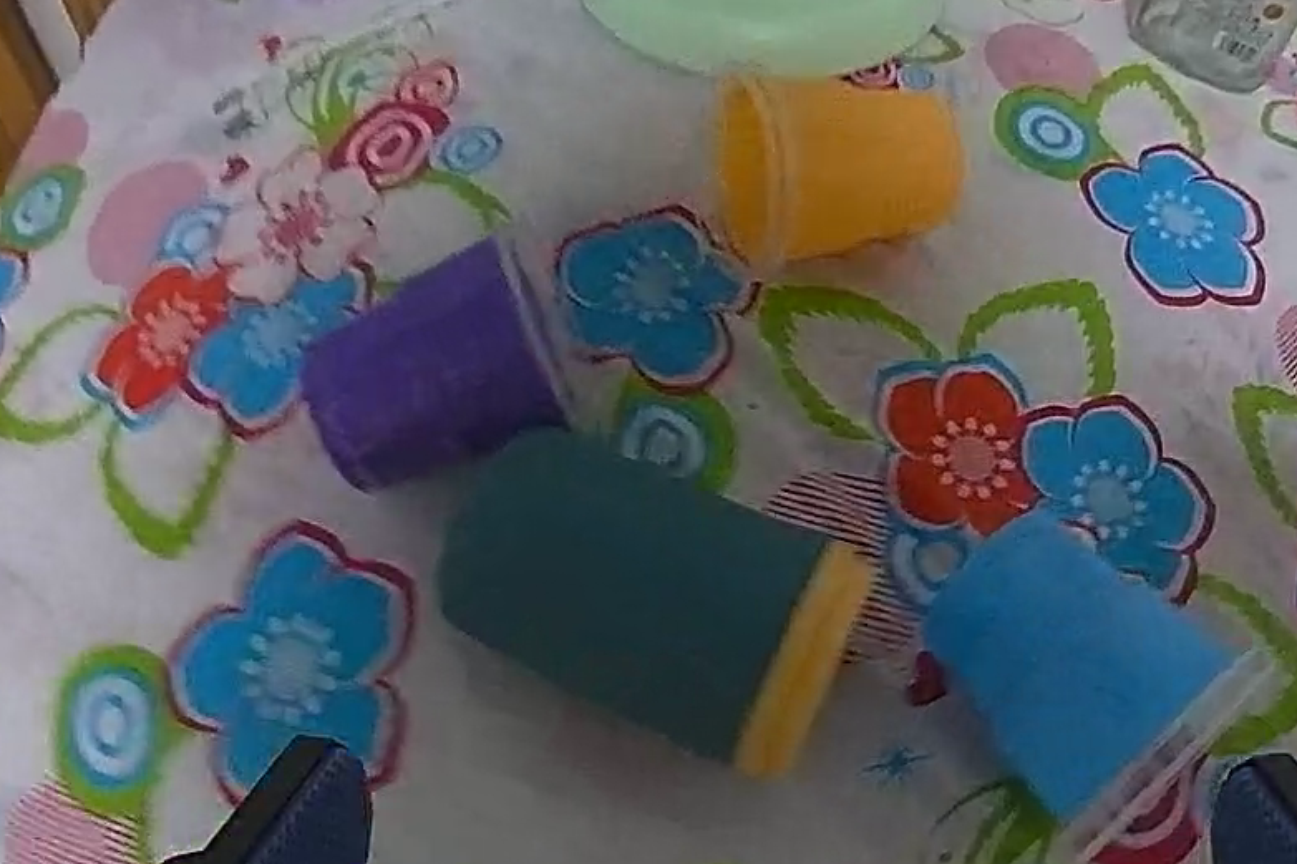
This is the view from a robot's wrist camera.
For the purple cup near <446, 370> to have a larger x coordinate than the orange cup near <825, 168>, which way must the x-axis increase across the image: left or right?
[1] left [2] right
[1]
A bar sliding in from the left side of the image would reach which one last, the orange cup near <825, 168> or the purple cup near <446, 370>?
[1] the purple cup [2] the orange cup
[2]
